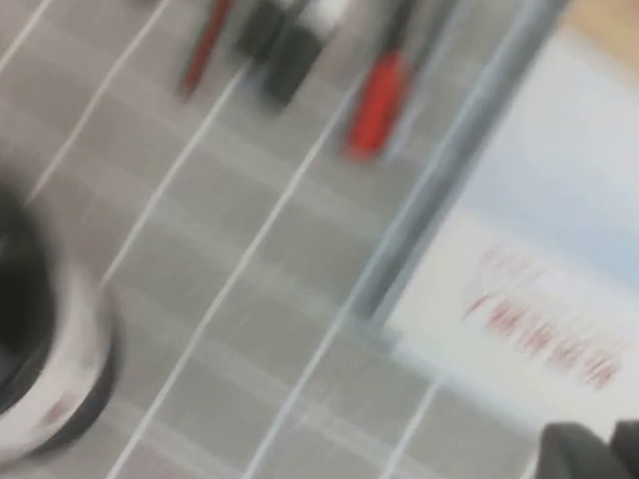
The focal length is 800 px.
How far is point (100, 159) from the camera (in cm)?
35.6
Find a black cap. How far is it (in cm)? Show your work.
Location: (300, 47)
Edge pixels: (268, 99), (312, 29)
Size in pixels = √((312 - 268)² + (99 - 29)²) = 83 px
Actual size ≈ 3.6 cm
Depth = focal length · actual size / size in pixels = 800 · 3.6 / 83 = 34.7 cm
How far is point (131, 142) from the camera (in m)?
0.36
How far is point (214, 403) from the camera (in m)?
0.33
